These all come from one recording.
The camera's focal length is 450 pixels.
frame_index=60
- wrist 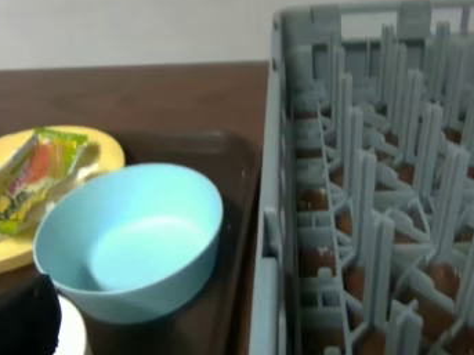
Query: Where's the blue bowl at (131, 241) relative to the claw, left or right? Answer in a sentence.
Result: For alignment with the blue bowl at (131, 241), the direction of travel is left.
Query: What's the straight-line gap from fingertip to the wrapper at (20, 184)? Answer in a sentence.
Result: The Euclidean distance from the gripper fingertips to the wrapper at (20, 184) is 0.324 m.
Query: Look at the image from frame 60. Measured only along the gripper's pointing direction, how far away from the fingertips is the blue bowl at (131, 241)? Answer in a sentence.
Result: The fingertips would come level with the blue bowl at (131, 241) after a forward move of 0.197 m.
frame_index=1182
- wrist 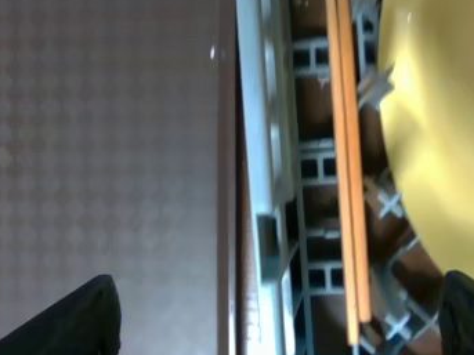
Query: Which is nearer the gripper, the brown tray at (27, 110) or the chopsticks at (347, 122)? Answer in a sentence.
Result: Comparing distances from the fingertips to the chopsticks at (347, 122) and to the brown tray at (27, 110), the shorter one belongs to the chopsticks.
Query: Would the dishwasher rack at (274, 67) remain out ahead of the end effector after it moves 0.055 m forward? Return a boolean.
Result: true
